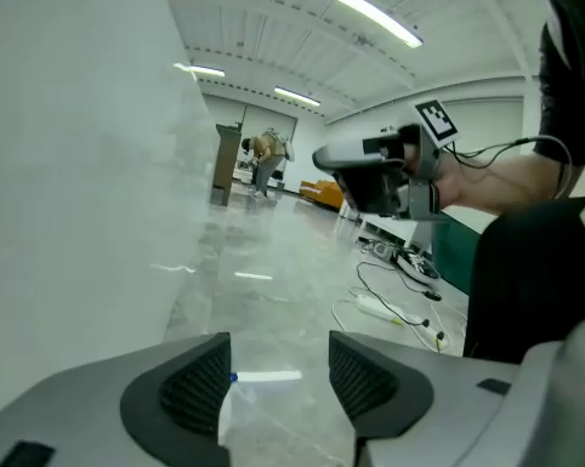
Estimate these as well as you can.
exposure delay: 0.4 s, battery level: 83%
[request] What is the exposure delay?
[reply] The exposure delay is 0.4 s.
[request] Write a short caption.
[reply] A gripper's view along a shiny floor, with a hand holding a device and a person bending over in the background.
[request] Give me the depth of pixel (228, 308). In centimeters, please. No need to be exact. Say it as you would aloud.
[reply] Fifty-two centimetres.
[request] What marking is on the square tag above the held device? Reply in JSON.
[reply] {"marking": "black and white fiducial-style square pattern"}
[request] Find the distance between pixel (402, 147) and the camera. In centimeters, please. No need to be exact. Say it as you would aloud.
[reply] Nineteen centimetres.
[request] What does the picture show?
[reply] A wide-angle view from a gripper in a bright indoor workspace, with a glossy floor, cables, someone's arm holding a device on the right and another person bending over farther back.
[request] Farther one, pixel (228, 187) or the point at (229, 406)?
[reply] Pixel (228, 187).
